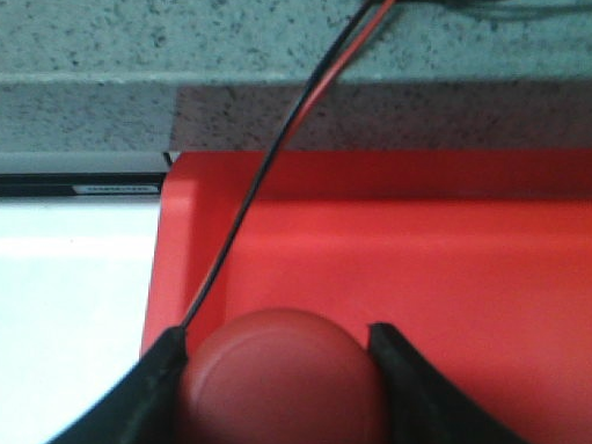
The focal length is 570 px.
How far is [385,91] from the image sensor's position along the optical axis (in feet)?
0.55

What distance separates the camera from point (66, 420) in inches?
8.52

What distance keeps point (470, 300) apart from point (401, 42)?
0.361 ft

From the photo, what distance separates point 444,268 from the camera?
0.23 metres

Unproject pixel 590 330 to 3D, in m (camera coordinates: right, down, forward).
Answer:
(0.111, 0.041, 0.223)

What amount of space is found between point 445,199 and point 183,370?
0.17 metres

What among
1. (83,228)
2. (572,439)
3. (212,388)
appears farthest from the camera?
(83,228)

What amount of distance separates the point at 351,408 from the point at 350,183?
0.15m

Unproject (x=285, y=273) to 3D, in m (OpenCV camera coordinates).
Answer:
(-0.004, 0.021, 0.236)

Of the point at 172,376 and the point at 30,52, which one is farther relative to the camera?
the point at 30,52

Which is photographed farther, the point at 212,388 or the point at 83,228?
the point at 83,228

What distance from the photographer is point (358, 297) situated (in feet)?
0.76

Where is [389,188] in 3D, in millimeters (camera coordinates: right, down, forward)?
(39, -14, 239)

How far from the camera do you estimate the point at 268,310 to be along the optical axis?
98 millimetres

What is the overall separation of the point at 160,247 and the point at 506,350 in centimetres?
13.6

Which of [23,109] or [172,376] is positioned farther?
[23,109]

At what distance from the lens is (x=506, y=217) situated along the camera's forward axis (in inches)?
9.57

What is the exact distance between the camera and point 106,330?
231mm

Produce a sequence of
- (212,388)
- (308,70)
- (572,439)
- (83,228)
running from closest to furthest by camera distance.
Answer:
(212,388) < (308,70) < (572,439) < (83,228)

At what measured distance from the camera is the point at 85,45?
17.2cm

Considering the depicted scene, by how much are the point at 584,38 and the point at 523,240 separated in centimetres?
9.4

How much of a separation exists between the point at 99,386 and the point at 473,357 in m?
0.14

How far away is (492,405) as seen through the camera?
21.2cm
